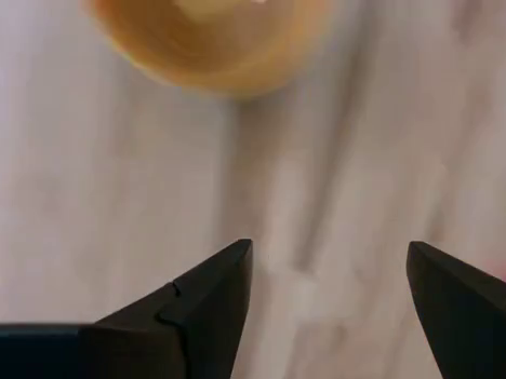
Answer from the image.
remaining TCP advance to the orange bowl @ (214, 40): 150 millimetres
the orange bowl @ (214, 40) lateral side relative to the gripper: left
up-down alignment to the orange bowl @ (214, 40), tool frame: 74 millimetres up
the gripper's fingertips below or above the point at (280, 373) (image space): above
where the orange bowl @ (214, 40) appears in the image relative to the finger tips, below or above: above
